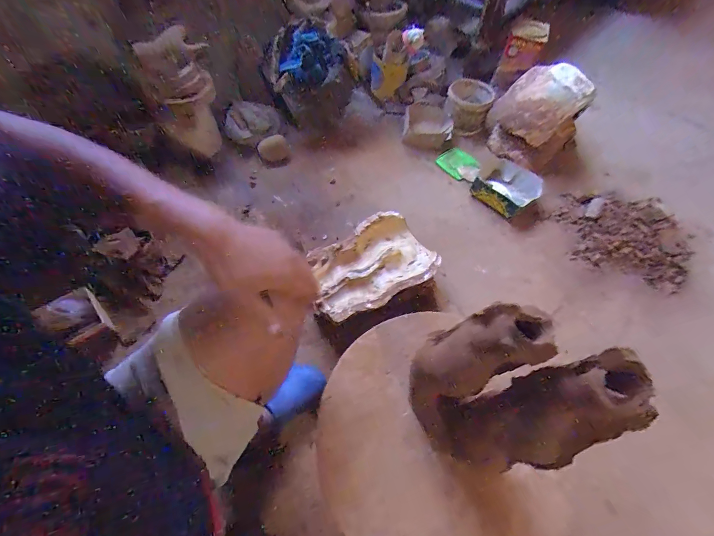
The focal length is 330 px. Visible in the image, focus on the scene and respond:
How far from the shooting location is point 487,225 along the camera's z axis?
1.108 metres

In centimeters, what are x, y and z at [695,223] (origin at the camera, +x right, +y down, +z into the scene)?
(119.7, -15.8, 116.5)

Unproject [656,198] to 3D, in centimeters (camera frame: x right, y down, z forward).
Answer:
(111.2, -25.7, 122.4)

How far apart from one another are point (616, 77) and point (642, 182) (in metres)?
0.417

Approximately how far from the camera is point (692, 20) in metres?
1.078

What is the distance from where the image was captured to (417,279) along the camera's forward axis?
85.6 cm

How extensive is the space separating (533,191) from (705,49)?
0.729 metres

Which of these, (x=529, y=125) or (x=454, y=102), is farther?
(x=454, y=102)

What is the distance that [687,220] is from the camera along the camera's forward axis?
1.185m

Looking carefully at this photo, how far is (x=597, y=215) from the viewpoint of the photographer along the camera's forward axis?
1.107 m

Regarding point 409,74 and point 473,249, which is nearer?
point 473,249

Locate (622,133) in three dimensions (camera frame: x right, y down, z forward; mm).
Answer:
(1037, -526, 1285)

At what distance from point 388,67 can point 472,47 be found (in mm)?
398

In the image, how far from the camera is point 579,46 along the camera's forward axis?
130.1 cm

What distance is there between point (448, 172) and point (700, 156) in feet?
2.827

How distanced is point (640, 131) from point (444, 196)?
79.6 cm

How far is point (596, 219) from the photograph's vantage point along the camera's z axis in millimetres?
1102

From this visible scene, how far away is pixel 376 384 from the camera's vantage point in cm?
55.7

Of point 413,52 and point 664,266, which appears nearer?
point 664,266

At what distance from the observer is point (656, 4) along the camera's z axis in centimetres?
112.1

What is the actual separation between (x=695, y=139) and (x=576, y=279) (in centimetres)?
70.2
